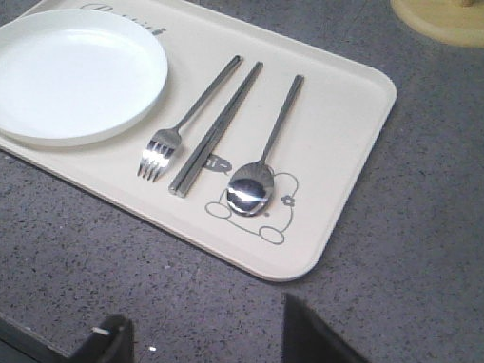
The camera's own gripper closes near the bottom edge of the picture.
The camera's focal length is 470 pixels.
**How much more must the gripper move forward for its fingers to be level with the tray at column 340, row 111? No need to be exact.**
approx. 35 cm

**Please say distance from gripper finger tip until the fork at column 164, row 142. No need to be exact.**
approx. 29 cm

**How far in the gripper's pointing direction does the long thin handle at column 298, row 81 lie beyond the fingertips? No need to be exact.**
approx. 38 cm

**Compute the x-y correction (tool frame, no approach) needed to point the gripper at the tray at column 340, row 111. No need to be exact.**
right by 13 cm, then up by 1 cm

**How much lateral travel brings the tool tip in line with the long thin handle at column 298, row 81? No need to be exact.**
right by 9 cm

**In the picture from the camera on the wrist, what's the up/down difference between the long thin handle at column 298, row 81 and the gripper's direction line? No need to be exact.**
up by 3 cm

